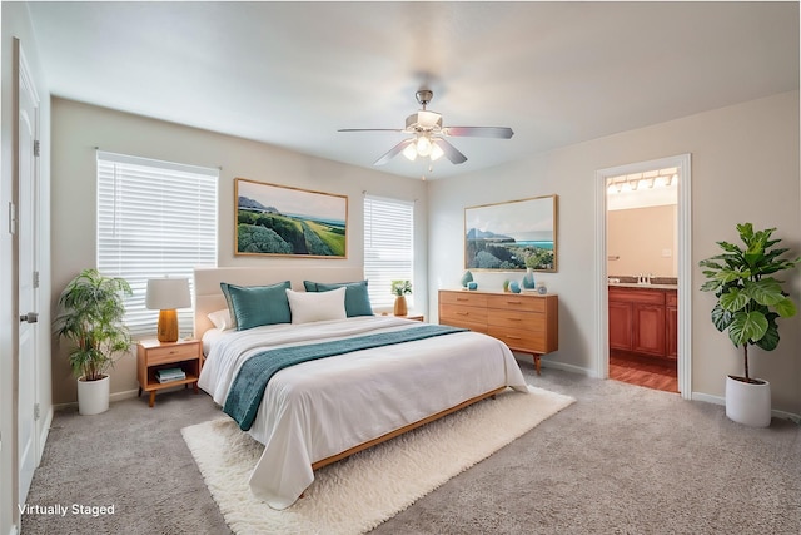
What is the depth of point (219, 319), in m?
3.65
